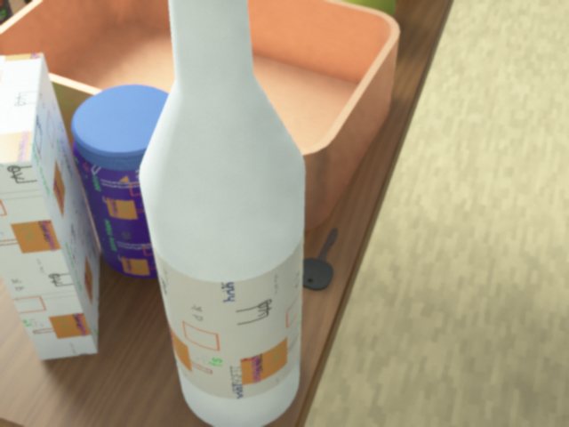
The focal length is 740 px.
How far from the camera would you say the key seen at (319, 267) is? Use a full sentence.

The key seen at (319, 267) appears at a camera distance of 535mm.

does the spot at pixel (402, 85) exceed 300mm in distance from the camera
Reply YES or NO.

YES

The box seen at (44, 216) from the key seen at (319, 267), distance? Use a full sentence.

Taking depth into account, the box seen at (44, 216) and the key seen at (319, 267) are 213mm apart.

